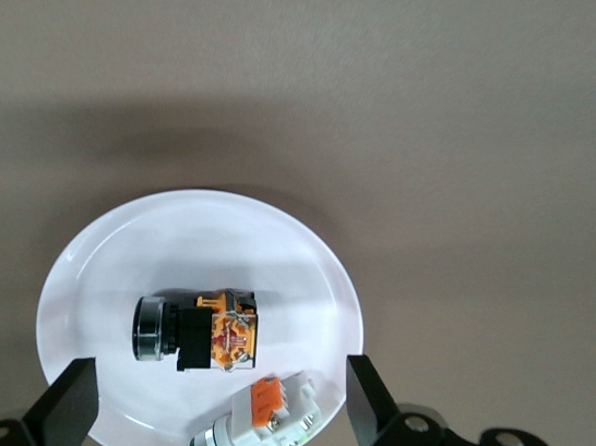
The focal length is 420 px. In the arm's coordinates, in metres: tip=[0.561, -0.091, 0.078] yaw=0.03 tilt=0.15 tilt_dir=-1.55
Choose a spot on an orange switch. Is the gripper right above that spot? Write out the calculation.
Orange switch: pixel (198, 330)
Going straight down, the gripper lands at: (229, 274)
Offset right in the image ≈ -0.017 m
Offset up in the image ≈ -0.022 m
Image right, in the arm's axes = (cos(yaw), sin(yaw)) = (cos(0.03), sin(0.03)) = (1.000, 0.030)
Image up, in the arm's axes = (-sin(yaw), cos(yaw)) = (-0.030, 1.000)
Move = offset right × image right + offset up × image up = -0.017 × (1.000, 0.030) + (-0.022) × (-0.030, 1.000) = (-0.016, -0.023) m
Target = tip + move = (0.561, -0.091) + (-0.016, -0.023) = (0.545, -0.114) m
Distance to move = √((-0.016)² + (-0.023)²) = 0.028 m
Lined up (within 0.02 m)? 0.028 ≥ 0.02, so no
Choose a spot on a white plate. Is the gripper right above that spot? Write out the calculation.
White plate: pixel (106, 263)
Going straight down, the gripper lands at: (229, 274)
Offset right in the image ≈ -0.070 m
Offset up in the image ≈ 0.010 m
Image right, in the arm's axes = (cos(yaw), sin(yaw)) = (cos(0.03), sin(0.03)) = (1.000, 0.030)
Image up, in the arm's axes = (-sin(yaw), cos(yaw)) = (-0.030, 1.000)
Move = offset right × image right + offset up × image up = -0.070 × (1.000, 0.030) + 0.010 × (-0.030, 1.000) = (-0.070, 0.008) m
Target = tip + move = (0.561, -0.091) + (-0.070, 0.008) = (0.491, -0.083) m
Distance to move = √((-0.070)² + 0.008²) = 0.070 m
Lined up (within 0.02 m)? 0.070 ≥ 0.02, so no
